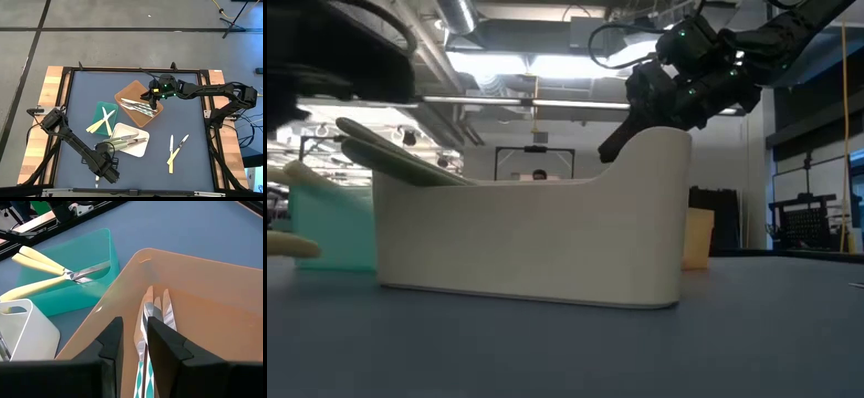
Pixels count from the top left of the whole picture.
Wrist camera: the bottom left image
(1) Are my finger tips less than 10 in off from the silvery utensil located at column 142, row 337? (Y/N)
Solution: Y
